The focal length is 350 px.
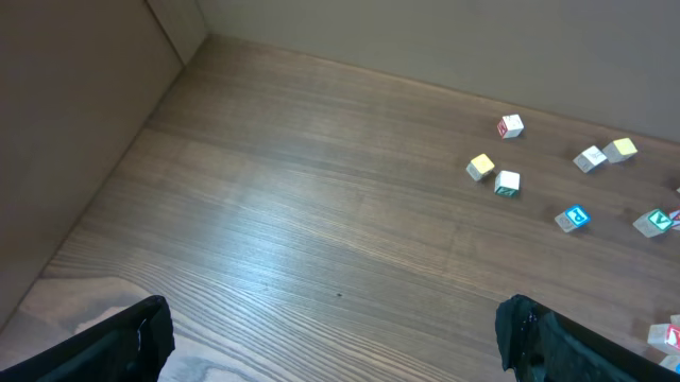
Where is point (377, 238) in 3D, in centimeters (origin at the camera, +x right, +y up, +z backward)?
(6.2, -7.8, -57.6)

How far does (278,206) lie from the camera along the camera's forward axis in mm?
608

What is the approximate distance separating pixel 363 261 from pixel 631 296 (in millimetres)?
409

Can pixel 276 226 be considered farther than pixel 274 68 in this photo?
No

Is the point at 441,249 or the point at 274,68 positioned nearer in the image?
the point at 441,249

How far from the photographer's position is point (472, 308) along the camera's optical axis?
522mm

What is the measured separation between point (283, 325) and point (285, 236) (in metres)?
0.142

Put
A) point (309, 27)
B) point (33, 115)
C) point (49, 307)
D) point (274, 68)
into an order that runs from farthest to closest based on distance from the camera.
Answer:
point (274, 68)
point (309, 27)
point (49, 307)
point (33, 115)

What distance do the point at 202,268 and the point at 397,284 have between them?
319 millimetres

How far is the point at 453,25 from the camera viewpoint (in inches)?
22.48

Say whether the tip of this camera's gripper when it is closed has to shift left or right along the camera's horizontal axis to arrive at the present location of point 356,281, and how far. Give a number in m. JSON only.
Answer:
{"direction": "right", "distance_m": 0.026}

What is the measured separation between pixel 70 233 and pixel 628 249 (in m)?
0.942

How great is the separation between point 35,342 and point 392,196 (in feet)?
2.012

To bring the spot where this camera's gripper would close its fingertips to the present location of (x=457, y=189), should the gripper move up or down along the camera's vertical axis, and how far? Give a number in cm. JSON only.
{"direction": "up", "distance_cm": 3.7}

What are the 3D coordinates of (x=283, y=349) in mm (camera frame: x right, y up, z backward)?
(-85, -235, -510)

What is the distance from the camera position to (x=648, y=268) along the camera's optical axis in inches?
20.98

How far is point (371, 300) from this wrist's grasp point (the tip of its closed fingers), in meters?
0.461

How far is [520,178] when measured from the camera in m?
0.609

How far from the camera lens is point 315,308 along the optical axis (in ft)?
1.746

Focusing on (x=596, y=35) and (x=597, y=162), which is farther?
(x=597, y=162)

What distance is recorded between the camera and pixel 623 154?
0.584m

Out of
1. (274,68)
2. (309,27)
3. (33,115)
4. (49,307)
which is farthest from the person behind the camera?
(274,68)

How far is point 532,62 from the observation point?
57.9 cm

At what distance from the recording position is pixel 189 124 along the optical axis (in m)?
0.695

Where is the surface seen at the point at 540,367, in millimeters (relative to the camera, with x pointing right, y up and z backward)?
(48, -42, -81)

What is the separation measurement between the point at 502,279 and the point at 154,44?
29.56 inches

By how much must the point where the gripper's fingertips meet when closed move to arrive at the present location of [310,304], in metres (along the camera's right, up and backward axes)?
(-0.045, -0.141, -0.440)
